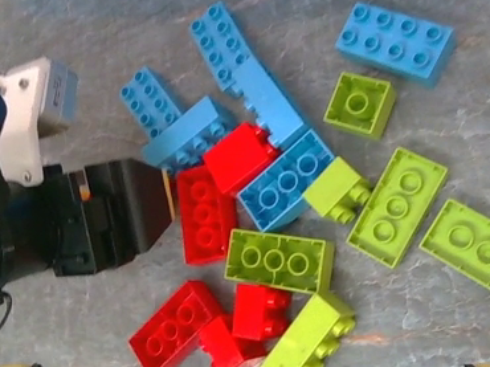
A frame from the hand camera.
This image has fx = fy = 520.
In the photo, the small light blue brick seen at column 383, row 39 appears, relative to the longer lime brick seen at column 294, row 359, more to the right.
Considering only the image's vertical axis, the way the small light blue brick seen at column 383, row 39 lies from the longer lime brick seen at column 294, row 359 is up.
